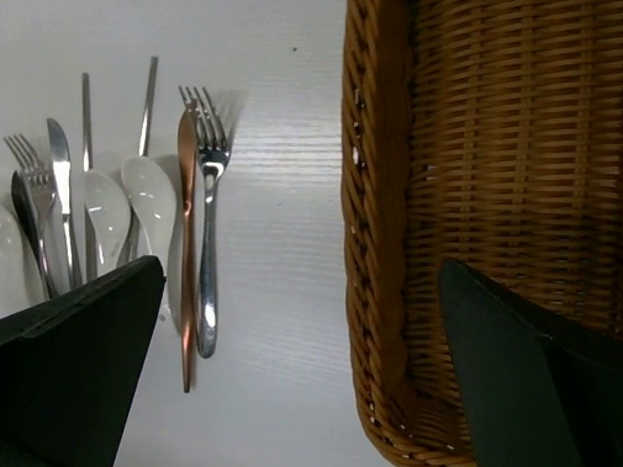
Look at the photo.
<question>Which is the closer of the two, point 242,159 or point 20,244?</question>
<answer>point 242,159</answer>
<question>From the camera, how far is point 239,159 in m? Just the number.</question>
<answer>0.322</answer>
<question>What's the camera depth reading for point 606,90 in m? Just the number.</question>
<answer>0.236</answer>
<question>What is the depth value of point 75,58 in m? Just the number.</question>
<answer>0.359</answer>
